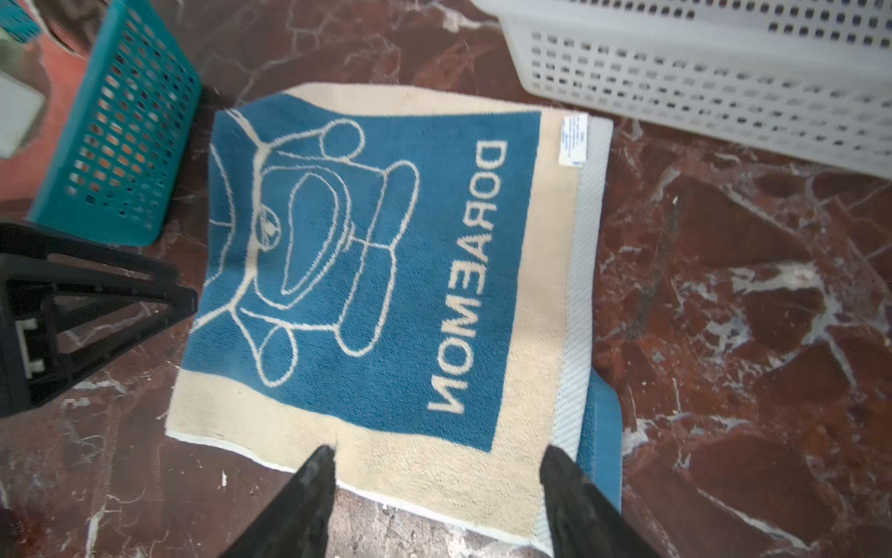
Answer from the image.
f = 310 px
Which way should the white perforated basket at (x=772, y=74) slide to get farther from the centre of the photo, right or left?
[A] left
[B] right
[B]
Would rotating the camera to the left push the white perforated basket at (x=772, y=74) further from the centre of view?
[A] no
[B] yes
[B]
